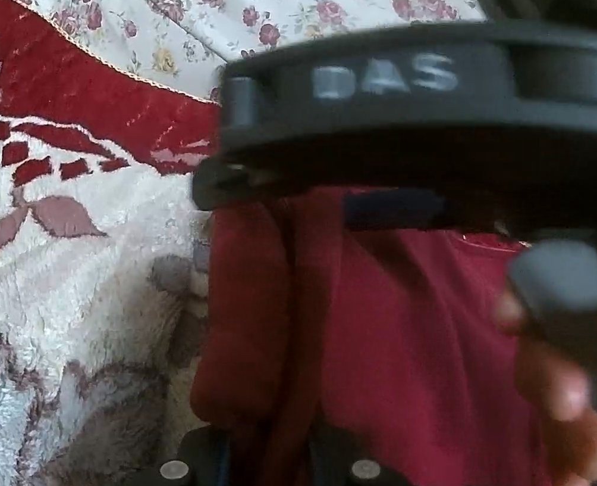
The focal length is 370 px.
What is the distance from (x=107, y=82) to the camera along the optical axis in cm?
27.7

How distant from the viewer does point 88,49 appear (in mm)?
282

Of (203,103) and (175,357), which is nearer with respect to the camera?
(175,357)

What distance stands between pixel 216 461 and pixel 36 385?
0.090m

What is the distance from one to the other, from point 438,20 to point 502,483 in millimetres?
399

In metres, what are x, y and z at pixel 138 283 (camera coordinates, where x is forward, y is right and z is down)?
(0.151, -0.071, 0.016)

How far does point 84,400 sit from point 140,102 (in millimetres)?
261

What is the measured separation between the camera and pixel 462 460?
0.433 ft

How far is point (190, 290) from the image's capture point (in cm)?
16.4

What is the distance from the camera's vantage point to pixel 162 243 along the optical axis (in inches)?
6.75

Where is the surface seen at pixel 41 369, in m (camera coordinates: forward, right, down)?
(0.114, -0.104, 0.047)

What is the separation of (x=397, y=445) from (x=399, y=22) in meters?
0.364

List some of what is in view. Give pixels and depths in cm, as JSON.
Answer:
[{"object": "small dark red garment", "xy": [400, 356], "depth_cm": 14.4}]

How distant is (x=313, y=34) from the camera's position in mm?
309

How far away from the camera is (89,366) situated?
11.8cm

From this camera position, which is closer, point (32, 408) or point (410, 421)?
point (32, 408)

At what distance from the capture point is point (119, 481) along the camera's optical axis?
91 mm

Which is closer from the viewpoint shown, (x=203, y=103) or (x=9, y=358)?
(x=9, y=358)
